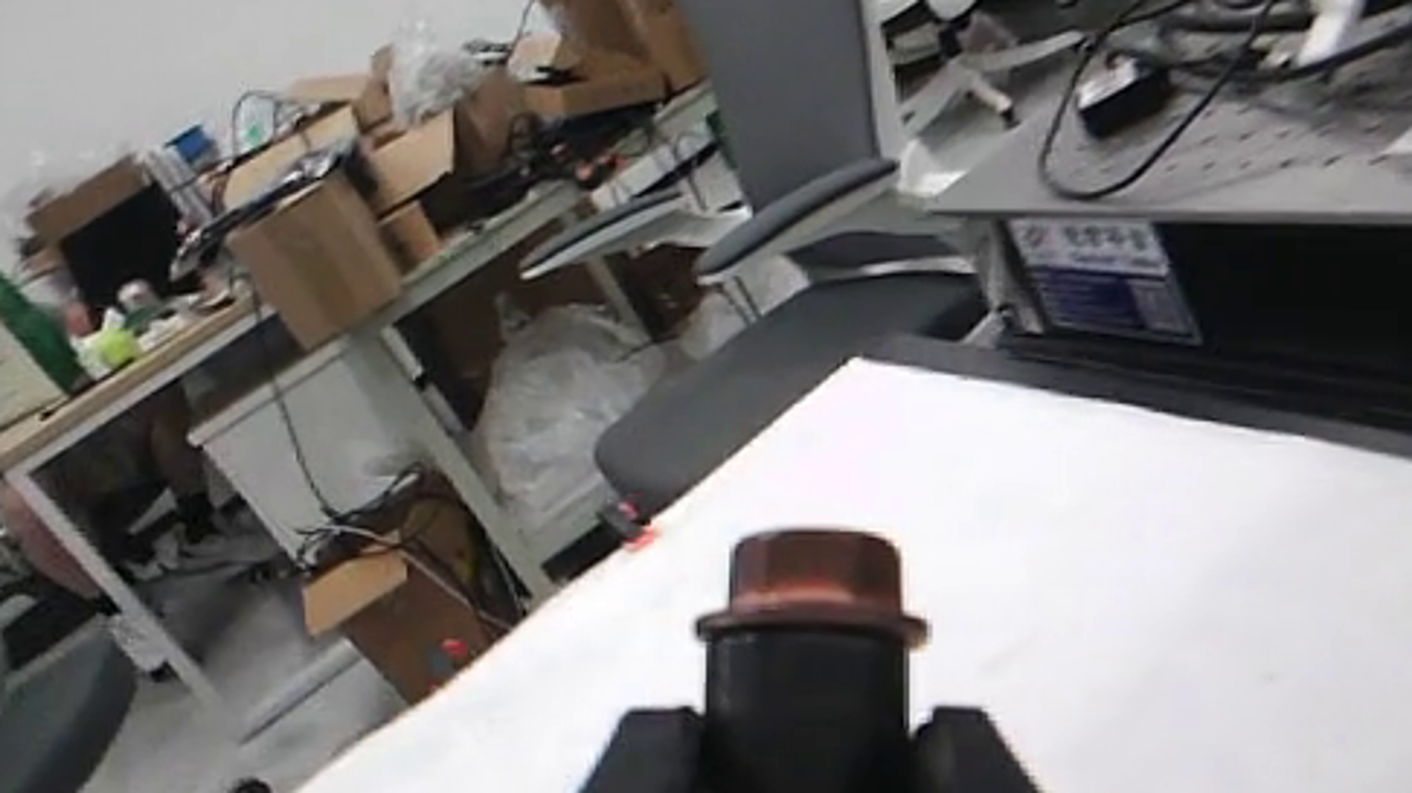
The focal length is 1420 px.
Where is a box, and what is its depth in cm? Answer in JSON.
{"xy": [318, 257], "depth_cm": 187.8}
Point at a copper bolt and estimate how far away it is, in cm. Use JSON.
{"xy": [788, 576], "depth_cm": 11.3}
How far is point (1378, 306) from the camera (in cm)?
55.6
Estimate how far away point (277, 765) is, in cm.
216.4
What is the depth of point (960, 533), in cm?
62.1
